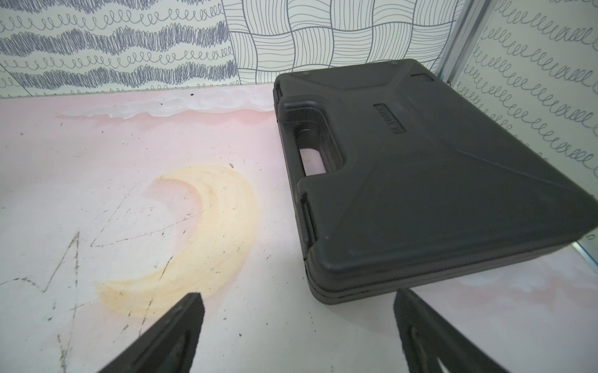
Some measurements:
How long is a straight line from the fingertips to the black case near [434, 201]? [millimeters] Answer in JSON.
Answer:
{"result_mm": 103}
